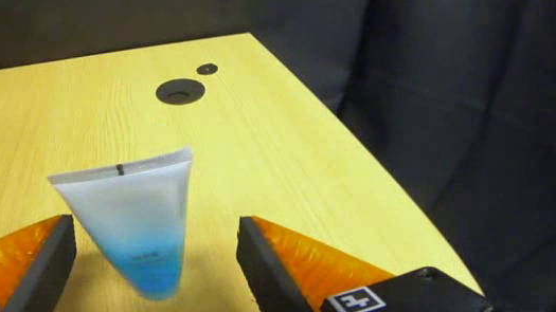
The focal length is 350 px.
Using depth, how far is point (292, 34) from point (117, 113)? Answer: 34.3 centimetres
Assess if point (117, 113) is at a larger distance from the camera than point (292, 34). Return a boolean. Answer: false
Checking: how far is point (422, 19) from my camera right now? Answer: 47.5 centimetres
